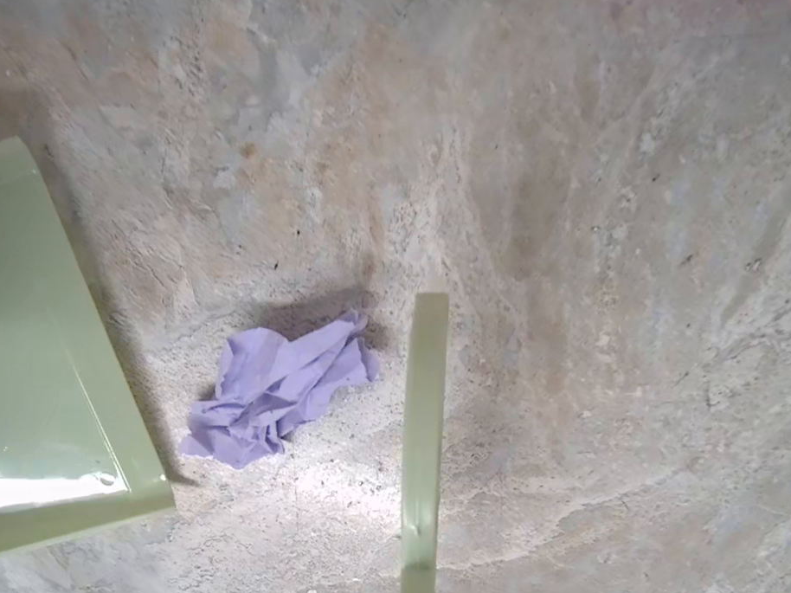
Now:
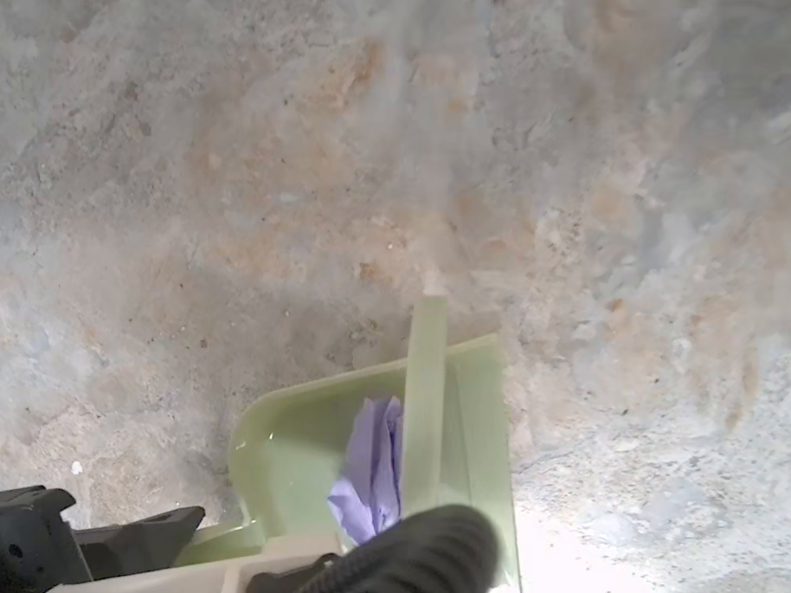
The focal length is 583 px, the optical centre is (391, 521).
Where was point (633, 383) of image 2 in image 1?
[279, 236]
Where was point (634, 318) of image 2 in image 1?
[268, 165]
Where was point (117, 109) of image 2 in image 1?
out of view
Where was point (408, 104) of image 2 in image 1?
out of view
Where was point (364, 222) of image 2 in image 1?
out of view
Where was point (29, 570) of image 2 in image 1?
moved
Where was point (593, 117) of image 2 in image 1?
out of view
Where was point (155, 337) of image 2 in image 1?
out of view
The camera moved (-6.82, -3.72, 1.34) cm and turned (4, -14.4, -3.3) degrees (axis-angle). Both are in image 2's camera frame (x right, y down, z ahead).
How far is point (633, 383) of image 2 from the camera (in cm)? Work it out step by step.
Match in image 1: (279, 236)
Lens distortion: small, but non-square pixels can throw off triangulation
Estimated depth ~ 21.0 cm
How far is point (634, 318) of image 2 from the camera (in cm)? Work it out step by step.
Match in image 1: (268, 165)
Lens distortion: small, but non-square pixels can throw off triangulation
Estimated depth ~ 20.3 cm
